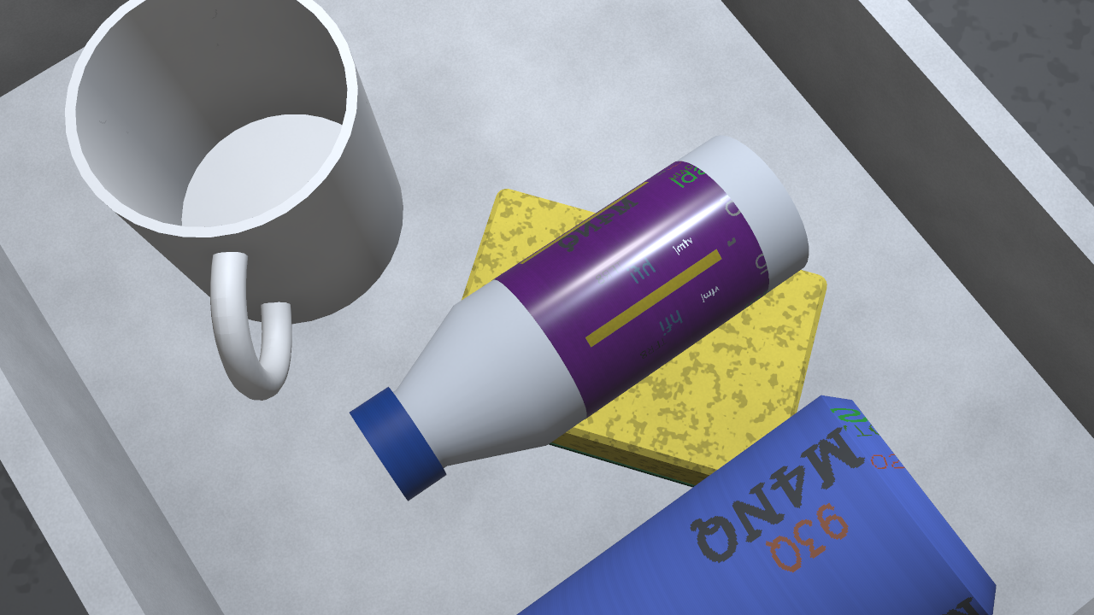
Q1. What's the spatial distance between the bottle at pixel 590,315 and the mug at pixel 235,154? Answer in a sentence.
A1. I get 17.7 cm.

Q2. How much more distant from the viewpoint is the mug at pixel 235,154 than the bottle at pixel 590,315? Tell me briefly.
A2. 10.8 cm behind.

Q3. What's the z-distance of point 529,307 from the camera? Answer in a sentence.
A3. The camera is 29.7 cm from point 529,307.

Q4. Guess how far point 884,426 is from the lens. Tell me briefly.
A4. Close to 37.9 cm.

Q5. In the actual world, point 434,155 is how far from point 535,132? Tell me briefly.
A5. roughly 3.9 cm

